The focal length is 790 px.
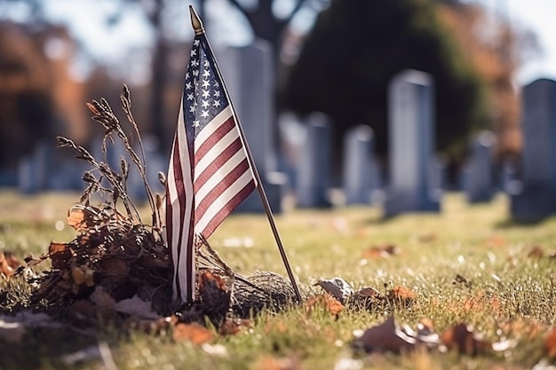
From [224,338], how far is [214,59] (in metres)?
1.12

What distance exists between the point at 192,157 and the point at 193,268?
42 centimetres

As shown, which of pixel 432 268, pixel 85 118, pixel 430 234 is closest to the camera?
pixel 432 268

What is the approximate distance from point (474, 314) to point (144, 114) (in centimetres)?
5150

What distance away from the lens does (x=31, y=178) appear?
25.8m

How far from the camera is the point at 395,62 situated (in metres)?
31.9

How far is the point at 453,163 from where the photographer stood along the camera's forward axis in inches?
1510

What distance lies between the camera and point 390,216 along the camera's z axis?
13.1 m

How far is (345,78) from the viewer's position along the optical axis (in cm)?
3219

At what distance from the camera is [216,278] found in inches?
115

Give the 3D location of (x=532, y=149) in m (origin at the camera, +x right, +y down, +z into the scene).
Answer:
(4.10, -0.57, 12.73)

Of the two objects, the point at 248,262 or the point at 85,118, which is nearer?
the point at 248,262

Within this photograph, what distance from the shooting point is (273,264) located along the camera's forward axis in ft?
15.4

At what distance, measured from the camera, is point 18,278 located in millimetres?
3918

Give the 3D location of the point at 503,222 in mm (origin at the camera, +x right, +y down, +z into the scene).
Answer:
(3019, 500, 10578)

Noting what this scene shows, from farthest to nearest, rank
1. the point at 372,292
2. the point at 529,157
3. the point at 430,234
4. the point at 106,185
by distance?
the point at 106,185 → the point at 529,157 → the point at 430,234 → the point at 372,292

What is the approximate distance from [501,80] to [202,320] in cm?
4329

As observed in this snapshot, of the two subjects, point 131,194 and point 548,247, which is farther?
point 131,194

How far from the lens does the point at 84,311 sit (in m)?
2.80

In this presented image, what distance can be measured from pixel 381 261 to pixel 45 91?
4352cm

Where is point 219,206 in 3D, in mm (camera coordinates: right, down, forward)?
(-225, 83, 3057)

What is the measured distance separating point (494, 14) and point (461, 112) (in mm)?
15199

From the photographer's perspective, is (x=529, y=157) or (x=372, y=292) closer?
(x=372, y=292)
